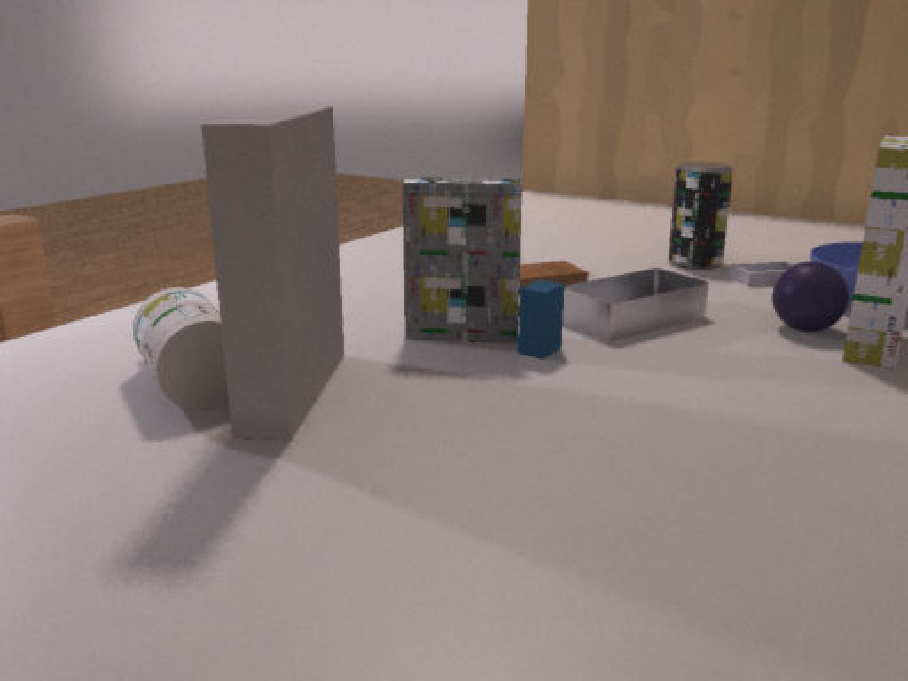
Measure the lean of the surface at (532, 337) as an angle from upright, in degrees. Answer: 0°
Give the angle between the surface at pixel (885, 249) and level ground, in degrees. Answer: 90°
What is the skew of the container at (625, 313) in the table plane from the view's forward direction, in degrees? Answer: 56°
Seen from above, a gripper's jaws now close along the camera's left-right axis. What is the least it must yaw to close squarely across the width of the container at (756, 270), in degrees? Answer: 75°
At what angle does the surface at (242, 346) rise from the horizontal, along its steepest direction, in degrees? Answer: 90°
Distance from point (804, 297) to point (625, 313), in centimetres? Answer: 16.2 cm
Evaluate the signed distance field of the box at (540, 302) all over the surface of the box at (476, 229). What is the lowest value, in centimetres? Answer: 1.4 cm
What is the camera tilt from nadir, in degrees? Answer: 70°
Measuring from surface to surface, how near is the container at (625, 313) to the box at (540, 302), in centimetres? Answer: 5.0 cm
